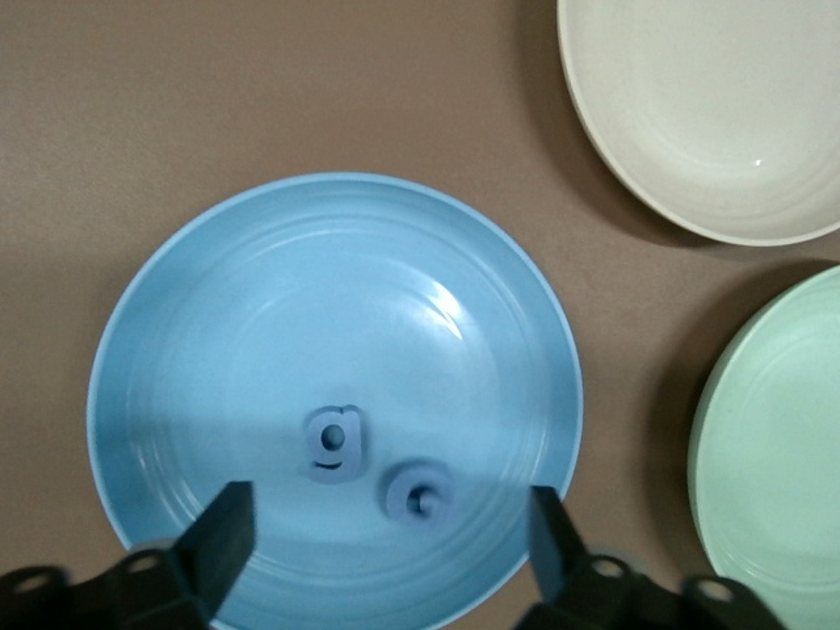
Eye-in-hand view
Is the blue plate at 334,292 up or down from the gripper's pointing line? Move up.
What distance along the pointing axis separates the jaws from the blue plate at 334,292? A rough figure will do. It's 6 cm.
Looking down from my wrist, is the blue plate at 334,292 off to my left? yes
